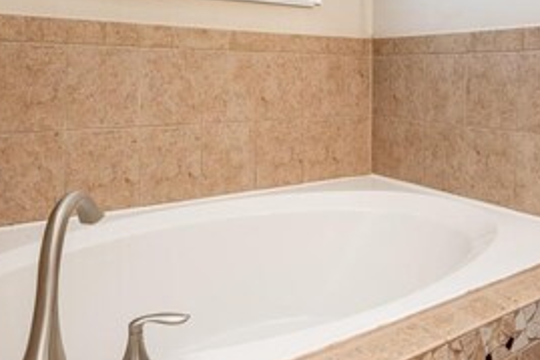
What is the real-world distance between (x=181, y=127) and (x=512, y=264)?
1033 millimetres

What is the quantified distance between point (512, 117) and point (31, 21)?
4.57 feet

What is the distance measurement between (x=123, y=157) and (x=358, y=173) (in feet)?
2.91

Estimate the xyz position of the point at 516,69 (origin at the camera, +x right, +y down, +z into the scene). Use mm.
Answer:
(747, -329, 1386)

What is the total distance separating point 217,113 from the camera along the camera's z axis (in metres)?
1.68

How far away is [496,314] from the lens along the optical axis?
872 millimetres

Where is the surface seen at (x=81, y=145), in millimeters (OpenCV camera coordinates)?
(-510, -115, 1533)

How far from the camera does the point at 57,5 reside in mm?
1455

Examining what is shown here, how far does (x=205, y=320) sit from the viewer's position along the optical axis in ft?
5.15

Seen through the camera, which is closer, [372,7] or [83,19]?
[83,19]

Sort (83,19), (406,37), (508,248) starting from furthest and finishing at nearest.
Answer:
(406,37) > (83,19) > (508,248)

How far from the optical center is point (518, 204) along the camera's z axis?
1.46 m

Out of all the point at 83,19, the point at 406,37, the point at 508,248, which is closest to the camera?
the point at 508,248

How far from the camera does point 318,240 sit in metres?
1.66

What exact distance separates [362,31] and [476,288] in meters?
1.26

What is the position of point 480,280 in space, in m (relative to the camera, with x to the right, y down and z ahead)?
(0.42, 0.19, 1.00)

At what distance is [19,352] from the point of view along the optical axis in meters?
1.21

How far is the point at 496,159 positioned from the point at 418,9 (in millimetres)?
625

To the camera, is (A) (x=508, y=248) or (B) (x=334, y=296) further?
(B) (x=334, y=296)

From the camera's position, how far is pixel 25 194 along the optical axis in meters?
1.51

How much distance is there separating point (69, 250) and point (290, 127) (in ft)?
2.58

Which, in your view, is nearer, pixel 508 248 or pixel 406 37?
pixel 508 248

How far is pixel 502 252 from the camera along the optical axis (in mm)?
1152
